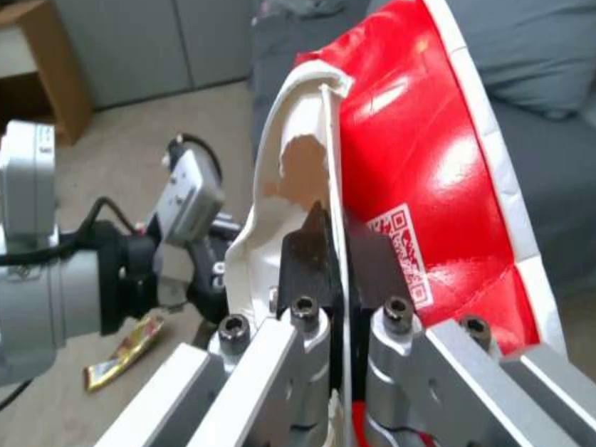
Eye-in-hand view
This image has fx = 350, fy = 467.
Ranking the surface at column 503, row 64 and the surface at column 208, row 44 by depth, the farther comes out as the surface at column 208, row 44.
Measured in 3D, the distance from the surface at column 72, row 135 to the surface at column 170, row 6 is 0.65 meters.
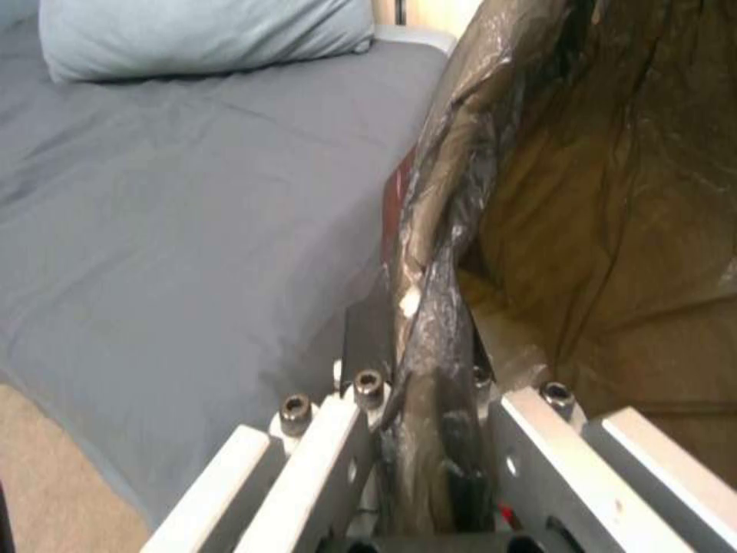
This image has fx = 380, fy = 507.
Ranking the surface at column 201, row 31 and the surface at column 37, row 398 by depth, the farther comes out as the surface at column 201, row 31.
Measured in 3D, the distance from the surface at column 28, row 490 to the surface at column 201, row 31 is 0.62 meters.
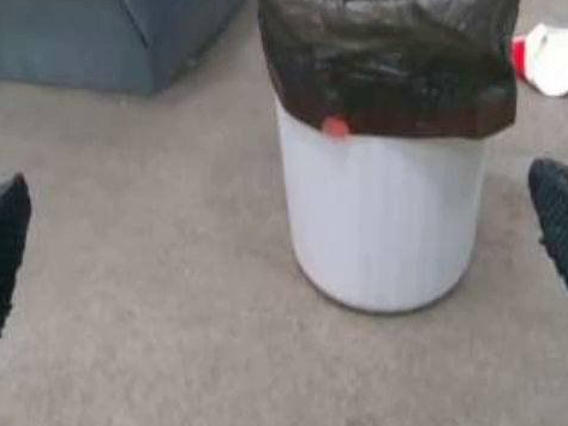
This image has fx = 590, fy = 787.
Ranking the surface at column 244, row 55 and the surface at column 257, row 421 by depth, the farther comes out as the surface at column 244, row 55.
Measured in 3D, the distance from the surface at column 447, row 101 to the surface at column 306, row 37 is 0.12 meters.
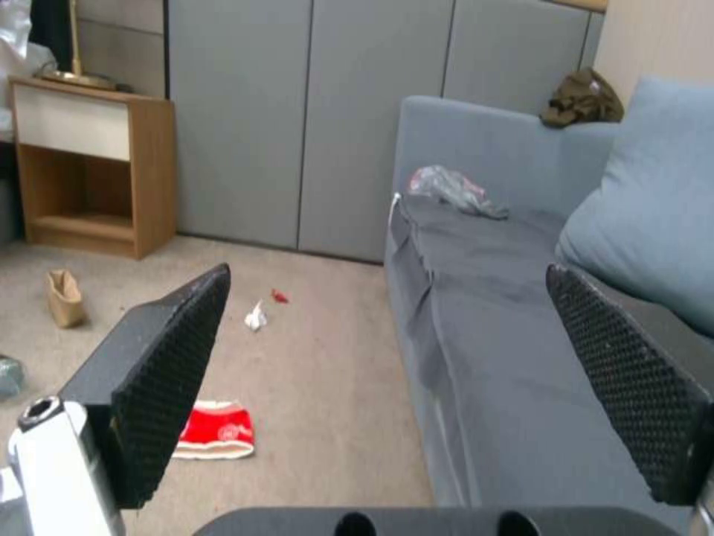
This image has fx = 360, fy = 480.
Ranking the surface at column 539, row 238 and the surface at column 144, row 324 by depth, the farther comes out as the surface at column 539, row 238.
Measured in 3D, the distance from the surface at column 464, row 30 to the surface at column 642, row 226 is 0.96 meters.
